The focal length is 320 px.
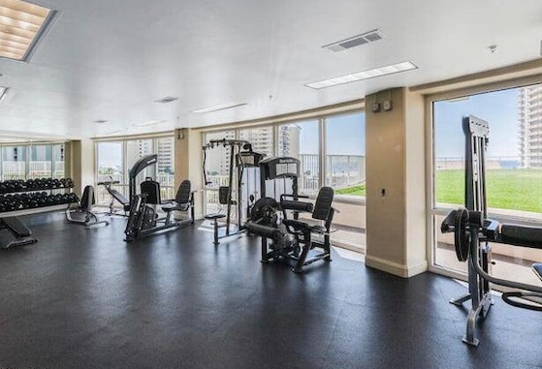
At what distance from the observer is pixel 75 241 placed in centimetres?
621

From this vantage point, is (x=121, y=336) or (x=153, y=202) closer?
(x=121, y=336)

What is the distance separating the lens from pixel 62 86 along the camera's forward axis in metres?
4.04

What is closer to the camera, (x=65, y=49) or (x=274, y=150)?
(x=65, y=49)

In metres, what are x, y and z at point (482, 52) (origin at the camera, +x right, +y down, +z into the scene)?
(1.86, -1.16, 2.73)

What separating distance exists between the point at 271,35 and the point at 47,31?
1.67 meters

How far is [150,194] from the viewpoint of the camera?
6.65 metres

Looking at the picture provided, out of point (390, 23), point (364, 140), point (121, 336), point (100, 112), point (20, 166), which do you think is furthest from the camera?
point (20, 166)

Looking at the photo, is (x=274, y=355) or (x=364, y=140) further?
(x=364, y=140)

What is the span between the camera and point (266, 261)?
15.6 feet

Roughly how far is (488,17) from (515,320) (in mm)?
2632

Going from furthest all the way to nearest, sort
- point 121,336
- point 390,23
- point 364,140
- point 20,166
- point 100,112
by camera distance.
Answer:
point 20,166 > point 100,112 > point 364,140 > point 121,336 > point 390,23

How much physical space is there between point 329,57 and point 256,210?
2705 mm

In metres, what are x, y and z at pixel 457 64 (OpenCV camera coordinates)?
(1.82, -1.17, 3.05)

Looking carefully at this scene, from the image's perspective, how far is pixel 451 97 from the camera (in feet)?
12.9

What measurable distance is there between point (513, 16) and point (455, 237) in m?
1.72

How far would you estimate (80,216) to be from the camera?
9.25m

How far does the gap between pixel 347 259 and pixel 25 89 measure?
16.1 feet

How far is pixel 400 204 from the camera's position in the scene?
158 inches

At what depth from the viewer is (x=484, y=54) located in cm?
278

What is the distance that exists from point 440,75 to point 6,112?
22.7 feet

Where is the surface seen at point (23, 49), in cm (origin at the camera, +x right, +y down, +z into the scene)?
(-214, -117, 284)

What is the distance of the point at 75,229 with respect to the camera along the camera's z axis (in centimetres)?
749
